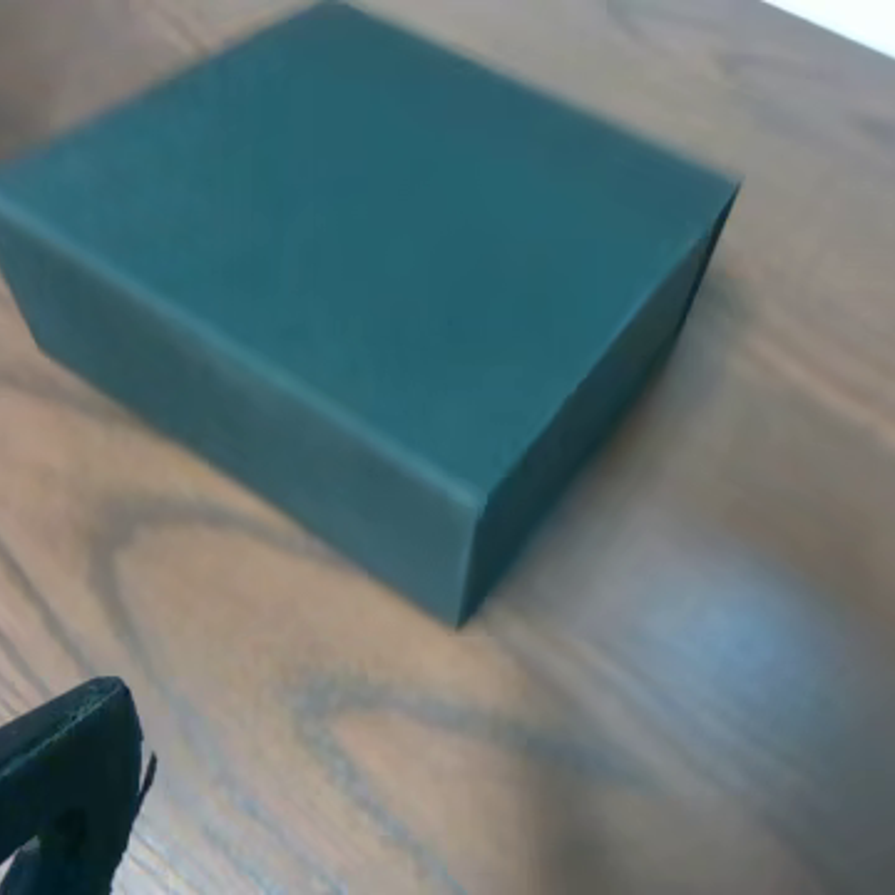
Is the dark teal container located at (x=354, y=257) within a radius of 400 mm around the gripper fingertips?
yep
